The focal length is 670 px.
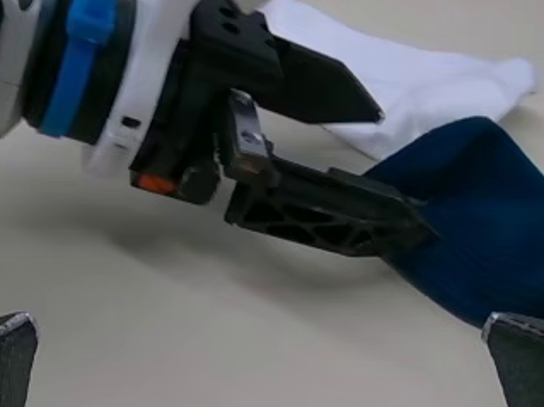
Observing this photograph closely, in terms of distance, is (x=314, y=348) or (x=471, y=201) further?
(x=471, y=201)

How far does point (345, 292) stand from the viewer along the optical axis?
0.238 m

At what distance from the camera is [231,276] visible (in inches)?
9.36

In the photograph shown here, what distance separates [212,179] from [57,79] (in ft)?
0.188

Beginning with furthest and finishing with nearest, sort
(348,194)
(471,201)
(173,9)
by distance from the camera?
(471,201)
(348,194)
(173,9)

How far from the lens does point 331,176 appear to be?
0.220 metres

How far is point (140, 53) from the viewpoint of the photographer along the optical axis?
0.185m

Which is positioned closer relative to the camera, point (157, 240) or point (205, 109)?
point (205, 109)

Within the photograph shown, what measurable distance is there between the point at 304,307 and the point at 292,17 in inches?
7.27

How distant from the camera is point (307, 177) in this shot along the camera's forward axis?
0.214 meters

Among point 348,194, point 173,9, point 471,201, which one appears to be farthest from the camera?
point 471,201

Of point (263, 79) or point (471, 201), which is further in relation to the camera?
point (471, 201)

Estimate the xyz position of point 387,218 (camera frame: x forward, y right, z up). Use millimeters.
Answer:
(224, 38, -6)

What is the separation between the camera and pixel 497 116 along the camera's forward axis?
0.974 feet

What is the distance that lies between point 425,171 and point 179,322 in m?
0.113

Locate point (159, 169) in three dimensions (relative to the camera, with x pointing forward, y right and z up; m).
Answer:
(0.212, -0.036, 0.011)

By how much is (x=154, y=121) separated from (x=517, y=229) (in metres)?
0.144

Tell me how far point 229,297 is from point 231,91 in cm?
7.2

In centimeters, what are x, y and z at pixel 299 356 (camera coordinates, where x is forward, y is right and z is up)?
(21.6, 0.9, -5.1)

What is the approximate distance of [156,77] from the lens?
7.47 inches

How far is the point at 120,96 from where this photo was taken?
0.192 meters

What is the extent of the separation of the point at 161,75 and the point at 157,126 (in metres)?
0.019

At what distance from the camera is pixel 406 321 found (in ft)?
0.763
